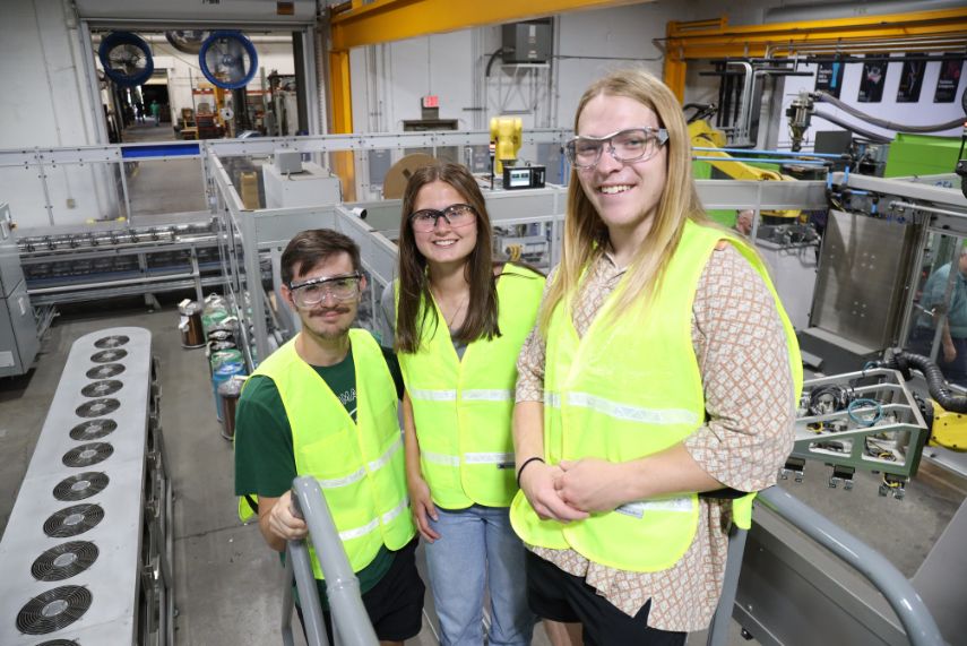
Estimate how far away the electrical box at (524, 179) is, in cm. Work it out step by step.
Opposite edges: (502, 178), (545, 177)
True size ≈ 32.3 cm
Apparent size = √((545 - 502)² + (178 - 177)²) = 43 px
Focal length ≈ 650 px
Depth = focal length × true size / apparent size = 650 × 32.3 / 43 = 488.3 cm
